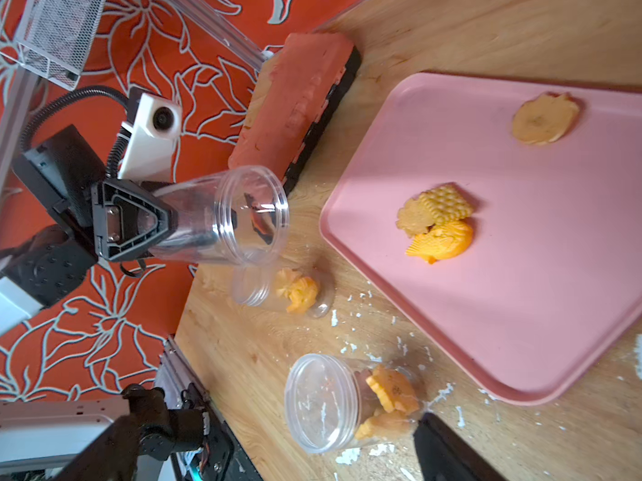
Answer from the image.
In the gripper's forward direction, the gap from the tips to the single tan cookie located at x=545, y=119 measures 211 millimeters.
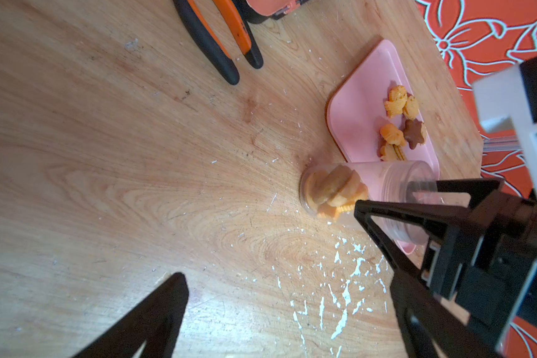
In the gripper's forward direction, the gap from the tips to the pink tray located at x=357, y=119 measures 251 millimeters.
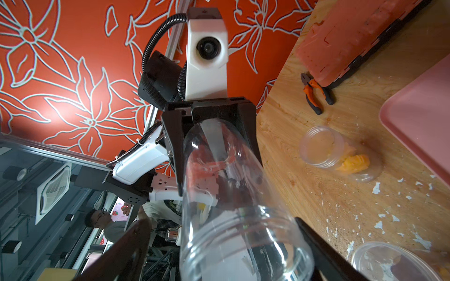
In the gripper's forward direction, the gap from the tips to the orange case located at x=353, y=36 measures 322 millimeters.
